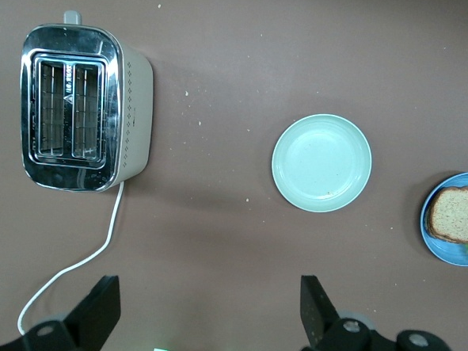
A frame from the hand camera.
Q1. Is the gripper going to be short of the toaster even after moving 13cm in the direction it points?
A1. yep

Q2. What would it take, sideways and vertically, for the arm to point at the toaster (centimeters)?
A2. left 20.8, then up 16.0

